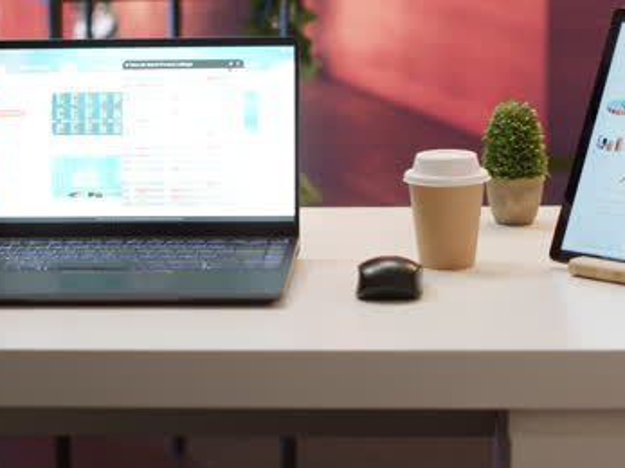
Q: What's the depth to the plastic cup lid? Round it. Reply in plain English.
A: The camera sees the plastic cup lid at a depth of 1.8 m.
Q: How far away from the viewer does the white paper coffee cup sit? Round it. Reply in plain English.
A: Measured from the camera, the white paper coffee cup is 1.8 m away.
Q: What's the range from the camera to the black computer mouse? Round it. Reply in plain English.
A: Looking through the camera, the black computer mouse is about 1.7 m away.
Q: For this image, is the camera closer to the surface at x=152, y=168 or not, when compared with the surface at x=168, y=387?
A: nope
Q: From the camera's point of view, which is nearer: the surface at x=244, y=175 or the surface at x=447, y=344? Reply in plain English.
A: Measured from the camera, the closer of the surface at x=244, y=175 and the surface at x=447, y=344 is the surface at x=447, y=344.
